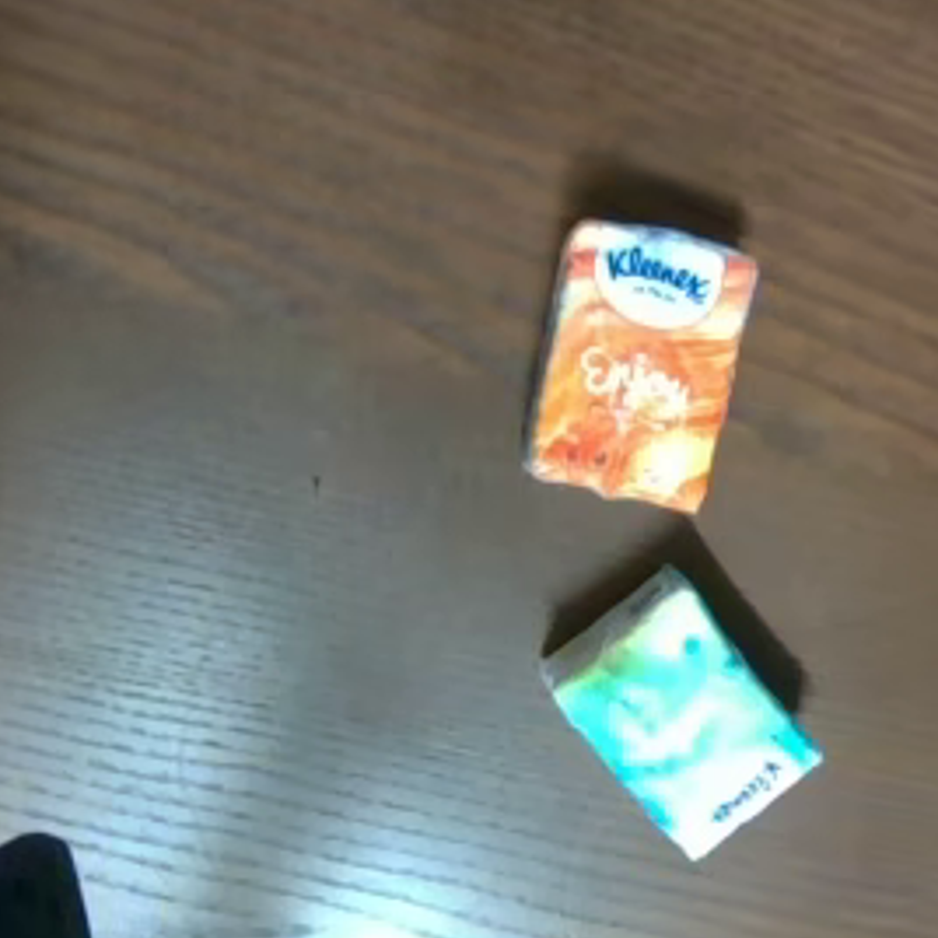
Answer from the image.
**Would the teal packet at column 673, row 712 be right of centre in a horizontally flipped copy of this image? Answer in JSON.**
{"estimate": "no"}

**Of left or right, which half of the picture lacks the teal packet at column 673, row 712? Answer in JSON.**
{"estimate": "left"}

